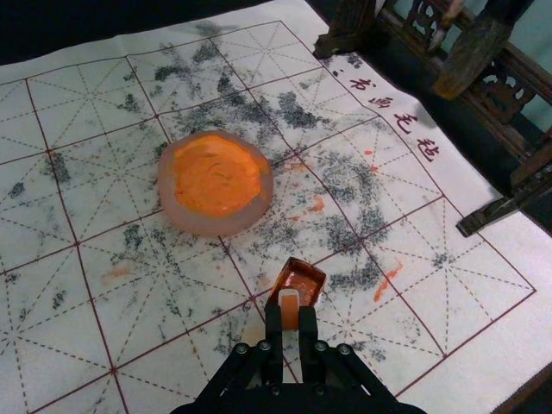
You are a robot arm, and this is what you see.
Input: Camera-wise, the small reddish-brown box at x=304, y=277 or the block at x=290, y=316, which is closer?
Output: block
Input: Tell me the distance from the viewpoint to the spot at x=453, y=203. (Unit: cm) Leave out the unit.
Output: 30.1
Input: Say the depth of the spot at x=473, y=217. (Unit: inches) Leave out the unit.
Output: 10.8
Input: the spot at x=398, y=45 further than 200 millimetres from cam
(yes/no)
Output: yes
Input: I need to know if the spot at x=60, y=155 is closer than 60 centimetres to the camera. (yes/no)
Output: yes
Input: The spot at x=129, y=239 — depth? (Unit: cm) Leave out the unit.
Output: 26.0
